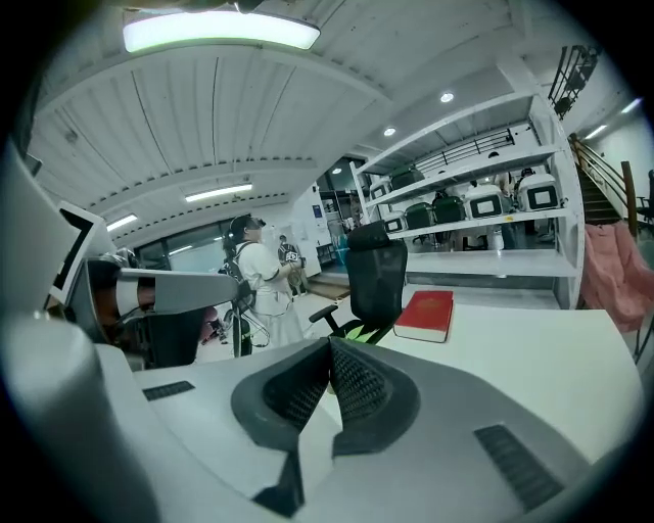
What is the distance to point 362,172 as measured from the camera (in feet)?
5.47

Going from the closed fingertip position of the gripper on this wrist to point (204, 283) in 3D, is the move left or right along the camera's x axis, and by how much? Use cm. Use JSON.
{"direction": "left", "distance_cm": 9.8}

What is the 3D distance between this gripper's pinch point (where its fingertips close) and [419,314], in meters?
0.52

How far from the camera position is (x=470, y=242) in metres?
2.49

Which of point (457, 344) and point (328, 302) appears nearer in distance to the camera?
point (457, 344)

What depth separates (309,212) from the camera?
16.287 ft

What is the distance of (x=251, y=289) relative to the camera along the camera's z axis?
1086mm

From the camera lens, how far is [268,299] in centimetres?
112.0

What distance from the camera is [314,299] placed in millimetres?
3336

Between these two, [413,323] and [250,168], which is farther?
[250,168]

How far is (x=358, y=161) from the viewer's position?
6740 mm

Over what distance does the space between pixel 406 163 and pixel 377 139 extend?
5.63m

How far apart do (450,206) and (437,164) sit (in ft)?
20.25

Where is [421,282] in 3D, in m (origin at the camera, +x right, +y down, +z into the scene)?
(1.389, 0.293, 2.148)

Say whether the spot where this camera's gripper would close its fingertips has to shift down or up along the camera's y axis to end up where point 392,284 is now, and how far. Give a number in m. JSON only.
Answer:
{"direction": "down", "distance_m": 0.077}

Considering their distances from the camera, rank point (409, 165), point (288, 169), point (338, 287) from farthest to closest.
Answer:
1. point (338, 287)
2. point (288, 169)
3. point (409, 165)

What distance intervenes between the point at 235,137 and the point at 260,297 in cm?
218.2

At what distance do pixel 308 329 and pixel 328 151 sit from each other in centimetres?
321.9

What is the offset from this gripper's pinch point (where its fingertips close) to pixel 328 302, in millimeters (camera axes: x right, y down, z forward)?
(-34, 725, 2854)

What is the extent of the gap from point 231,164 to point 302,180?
1928 mm

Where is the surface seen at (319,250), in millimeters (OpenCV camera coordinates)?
(-370, -411, 5014)

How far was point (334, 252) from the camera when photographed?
5133 mm

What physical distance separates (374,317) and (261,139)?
270.5 cm

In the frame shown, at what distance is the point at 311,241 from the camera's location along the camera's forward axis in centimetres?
488.8

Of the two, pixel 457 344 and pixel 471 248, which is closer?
pixel 457 344

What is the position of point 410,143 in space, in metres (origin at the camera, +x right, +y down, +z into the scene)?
(0.738, -1.113, 1.121)

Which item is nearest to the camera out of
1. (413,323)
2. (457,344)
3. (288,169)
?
(457,344)
